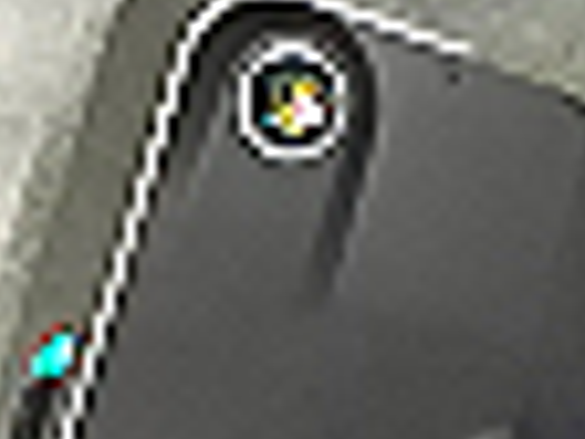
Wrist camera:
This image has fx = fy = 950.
quick q: point <485, 339> under 1m from the cam? Write 1 for yes and 0 for no.
1
In this image, is point <99, 339> over 0.58m away from the camera? Write 1 for yes and 0 for no.
0
What's the length of the vector from point <245, 256> to point <99, 339>? Answer in m. No need to be exact.
0.08
What's the camera's distance to point <235, 99>? Answer in m. No need to be exact.
0.44
How far is point <245, 256> from where the picture was taken? Answer in m. No need to be exact.
0.45
Please give distance of point <235, 99> from point <485, 339>. Answer in m. No need to be exact.
0.18
Guess how far point <172, 256> is from the lens. Answer in m. No need to be exact.
0.44
Checking: how far is point <475, 266> from my camera right now? Answer in m. No need to be exact.
0.49
